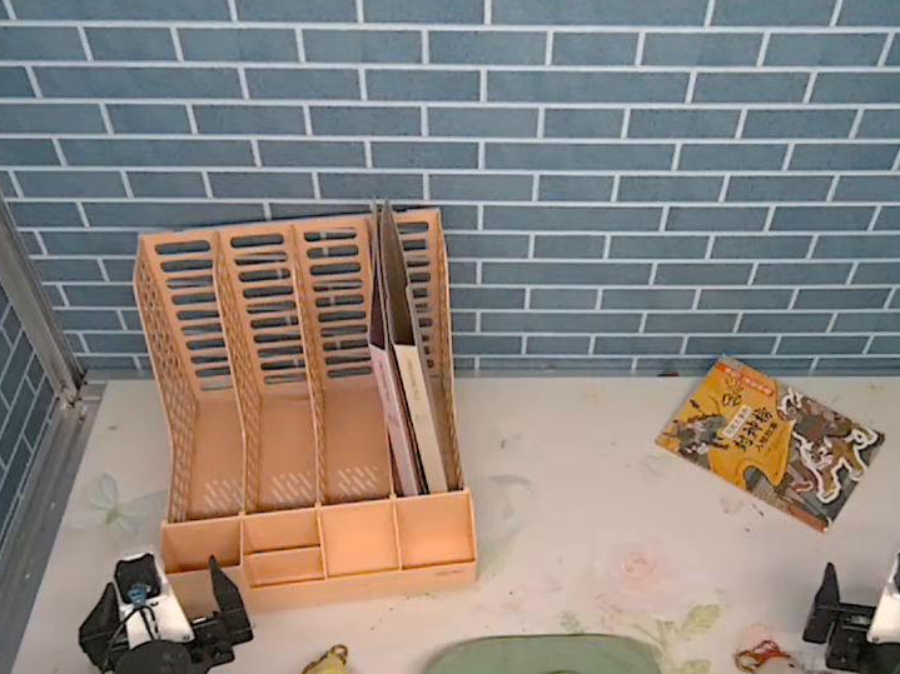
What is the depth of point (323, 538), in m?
0.988
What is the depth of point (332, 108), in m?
0.973
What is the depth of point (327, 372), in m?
1.175
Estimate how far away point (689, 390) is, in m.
1.226
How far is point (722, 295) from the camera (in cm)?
116.9
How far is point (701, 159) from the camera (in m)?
1.021
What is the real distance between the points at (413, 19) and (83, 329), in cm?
61.1
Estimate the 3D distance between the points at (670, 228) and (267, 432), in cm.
55.5
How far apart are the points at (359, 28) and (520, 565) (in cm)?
59.0
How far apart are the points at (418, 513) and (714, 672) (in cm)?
35.2
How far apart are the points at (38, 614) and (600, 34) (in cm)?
85.1
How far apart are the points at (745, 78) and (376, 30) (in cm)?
37.9
